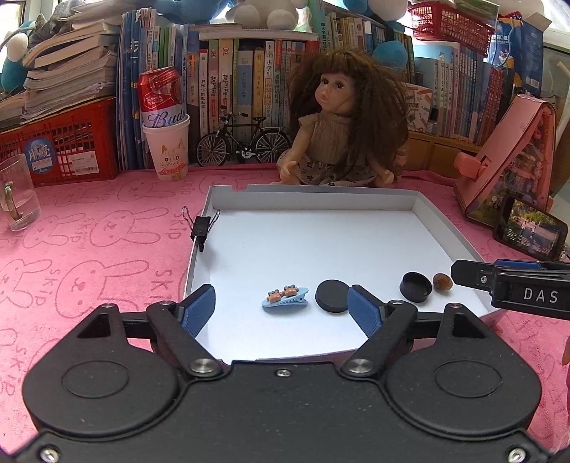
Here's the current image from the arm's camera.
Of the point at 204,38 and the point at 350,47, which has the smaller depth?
the point at 204,38
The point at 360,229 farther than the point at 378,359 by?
It's 264 mm farther away.
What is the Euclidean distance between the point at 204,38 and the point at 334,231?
It's about 379 mm.
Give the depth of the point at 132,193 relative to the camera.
That's 370 mm.
